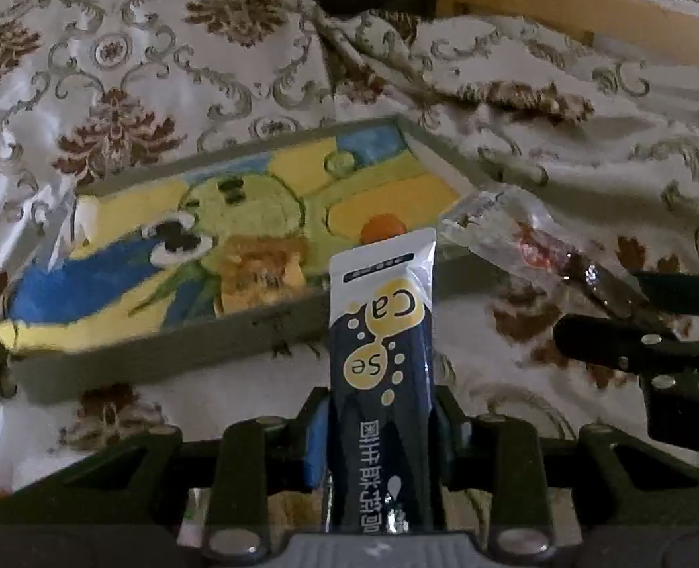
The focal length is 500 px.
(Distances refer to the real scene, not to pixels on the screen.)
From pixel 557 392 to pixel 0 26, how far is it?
0.89 metres

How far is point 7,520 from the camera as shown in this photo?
0.184 feet

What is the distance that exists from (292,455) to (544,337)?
9.04 inches

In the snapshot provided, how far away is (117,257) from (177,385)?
0.524 feet

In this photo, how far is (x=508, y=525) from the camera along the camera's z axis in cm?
6.1

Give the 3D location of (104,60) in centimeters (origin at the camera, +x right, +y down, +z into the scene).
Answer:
(-34.7, -30.9, 57.4)

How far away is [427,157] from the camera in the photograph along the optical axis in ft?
1.47

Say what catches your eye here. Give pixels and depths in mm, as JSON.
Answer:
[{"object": "wooden bed rail", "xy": [672, 33], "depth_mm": 392}, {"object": "rumpled floral bedspread", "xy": [143, 86], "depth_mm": 577}, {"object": "dark blue stick sachet", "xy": [382, 324], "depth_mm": 148}, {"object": "shallow grey tray", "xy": [176, 357], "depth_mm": 270}]

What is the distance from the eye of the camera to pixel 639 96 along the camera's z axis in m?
0.41

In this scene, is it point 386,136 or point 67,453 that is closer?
point 67,453

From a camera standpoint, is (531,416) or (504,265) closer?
(504,265)

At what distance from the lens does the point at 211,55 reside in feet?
2.03

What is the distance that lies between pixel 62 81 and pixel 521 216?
0.62 metres

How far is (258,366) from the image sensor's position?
288 mm

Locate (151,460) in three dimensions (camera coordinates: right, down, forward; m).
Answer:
(-0.037, 0.033, 0.082)

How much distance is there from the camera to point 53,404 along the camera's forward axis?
26.1 cm

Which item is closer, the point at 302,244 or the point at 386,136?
the point at 302,244

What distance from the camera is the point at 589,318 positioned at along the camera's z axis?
6.68 inches
